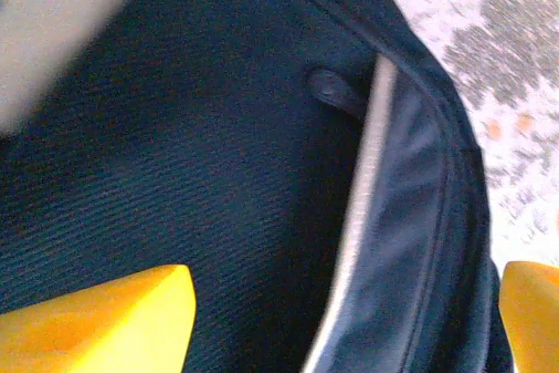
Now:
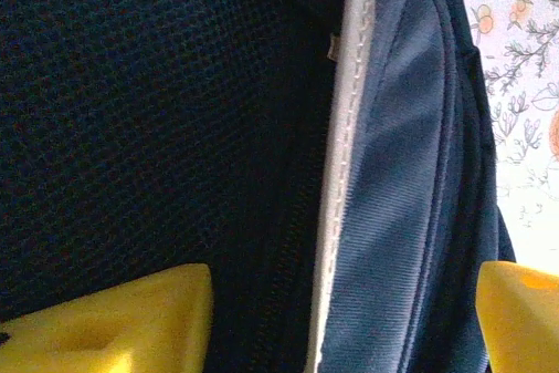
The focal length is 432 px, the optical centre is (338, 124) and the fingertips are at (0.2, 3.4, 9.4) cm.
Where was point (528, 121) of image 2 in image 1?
[536, 210]
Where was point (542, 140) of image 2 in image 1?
[551, 227]
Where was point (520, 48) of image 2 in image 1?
[525, 152]
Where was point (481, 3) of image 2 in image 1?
[489, 118]
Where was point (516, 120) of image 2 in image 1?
[524, 208]
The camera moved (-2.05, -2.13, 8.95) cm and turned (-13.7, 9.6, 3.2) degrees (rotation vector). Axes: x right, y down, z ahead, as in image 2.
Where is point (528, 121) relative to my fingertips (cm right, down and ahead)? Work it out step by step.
Match in image 1: (536, 210)
Lens distortion: small
With the camera's turn undone = (536, 210) rotated by (13.7, -9.6, -3.2) degrees = (453, 95)
Shift in x = 453 - 528 = -75 px
Pixels from centre = 453 - 338 = 115 px
Depth = (focal length * move right - pixels from centre * move ahead) / shift = (432 * (-2.05) - 115 * 8.95) / (-75) = (-885.6 - 1029.25) / (-75) = -1914.85 / (-75) = 25.5 cm
Right of the camera = (x - centre x) * depth / focal length = (528 - 338) * 25.5 / 432 = 11.2 cm
Down from the camera = (y - centre y) * depth / focal length = (121 - 124) * 25.5 / 432 = -0.2 cm
Offset = (right, down, depth) - fingertips = (11.2, -0.2, 25.5) - (0.2, 3.4, 9.4) = (11.0, -3.6, 16.1) cm
Would closing now pinch that exact spot? no
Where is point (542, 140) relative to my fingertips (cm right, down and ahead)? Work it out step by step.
Match in image 1: (551, 227)
Lens distortion: small
With the camera's turn undone = (551, 227) rotated by (13.7, -9.6, -3.2) degrees = (465, 110)
Shift in x = 465 - 542 = -77 px
Pixels from centre = 465 - 338 = 127 px
Depth = (focal length * move right - pixels from centre * move ahead) / shift = (432 * (-2.05) - 127 * 8.95) / (-77) = (-885.6 - 1136.65) / (-77) = -2022.25 / (-77) = 26.3 cm
Right of the camera ~ 12.6 cm
Down from the camera ~ 0.9 cm
Offset = (right, down, depth) - fingertips = (12.6, 0.9, 26.3) - (0.2, 3.4, 9.4) = (12.4, -2.5, 16.9) cm
Would closing now pinch that exact spot? no
